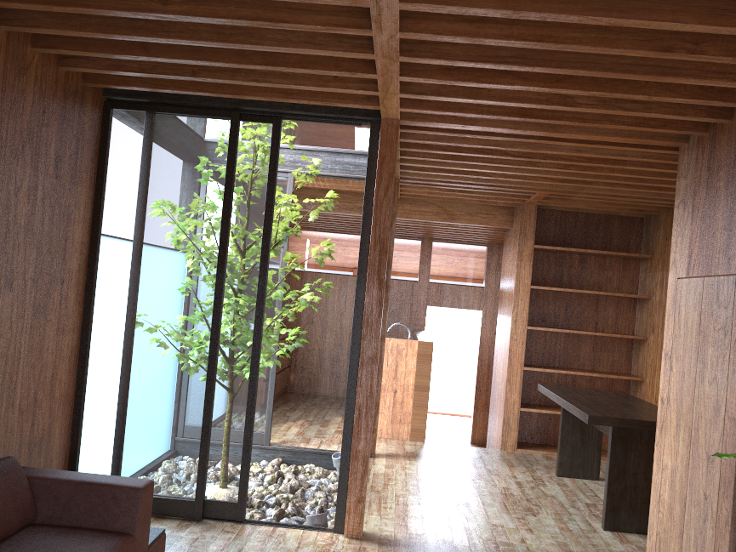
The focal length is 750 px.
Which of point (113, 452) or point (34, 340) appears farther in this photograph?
point (113, 452)

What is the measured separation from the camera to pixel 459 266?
31.4ft

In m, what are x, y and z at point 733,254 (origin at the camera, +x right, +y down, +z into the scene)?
(1.64, -0.10, 3.38)

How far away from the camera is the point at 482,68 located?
3.31 meters

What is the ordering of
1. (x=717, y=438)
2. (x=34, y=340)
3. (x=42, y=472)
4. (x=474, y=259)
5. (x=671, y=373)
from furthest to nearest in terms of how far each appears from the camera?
(x=474, y=259)
(x=671, y=373)
(x=34, y=340)
(x=717, y=438)
(x=42, y=472)

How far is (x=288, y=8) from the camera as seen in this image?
2.79 meters

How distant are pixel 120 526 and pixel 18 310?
1154mm

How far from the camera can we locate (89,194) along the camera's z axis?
4154mm

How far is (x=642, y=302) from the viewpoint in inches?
282

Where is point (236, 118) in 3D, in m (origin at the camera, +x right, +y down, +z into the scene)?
(-0.73, -0.87, 4.19)

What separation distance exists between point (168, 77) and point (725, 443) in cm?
309

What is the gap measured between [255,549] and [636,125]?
2.88 metres

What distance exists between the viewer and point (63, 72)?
372cm

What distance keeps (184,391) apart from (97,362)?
51 cm

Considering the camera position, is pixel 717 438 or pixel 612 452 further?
pixel 612 452

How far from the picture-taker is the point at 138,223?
4.22 m

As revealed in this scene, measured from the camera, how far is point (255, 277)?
4231 mm

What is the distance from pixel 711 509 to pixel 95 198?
11.5 feet

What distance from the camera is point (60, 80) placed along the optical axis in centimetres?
371

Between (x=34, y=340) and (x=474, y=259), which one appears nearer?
(x=34, y=340)

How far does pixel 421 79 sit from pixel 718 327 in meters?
1.77

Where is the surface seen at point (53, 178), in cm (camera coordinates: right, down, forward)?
(-154, -48, 371)

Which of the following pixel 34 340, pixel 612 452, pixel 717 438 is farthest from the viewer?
pixel 612 452
